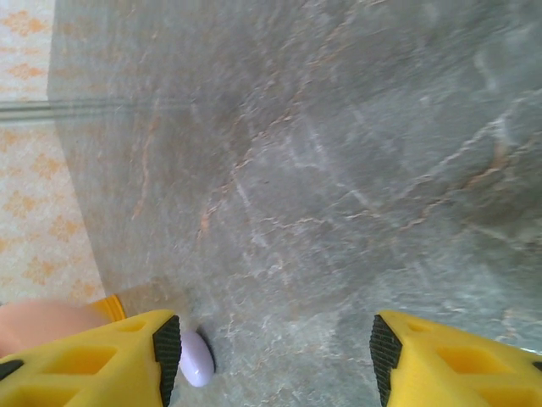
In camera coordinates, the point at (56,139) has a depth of 73.8 centimeters.
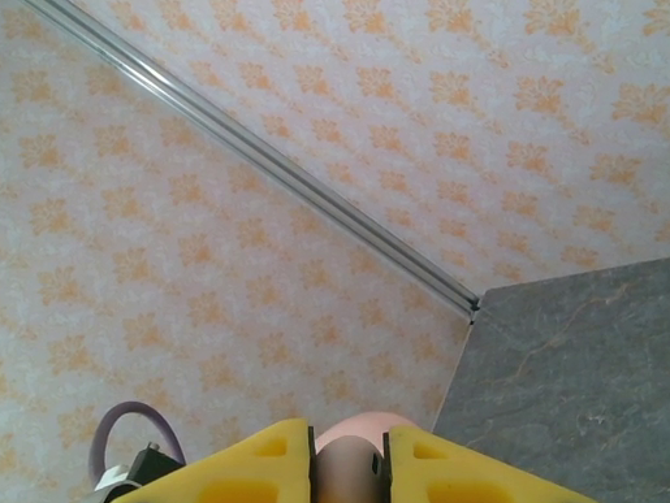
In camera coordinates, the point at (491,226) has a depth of 74.4 centimeters.
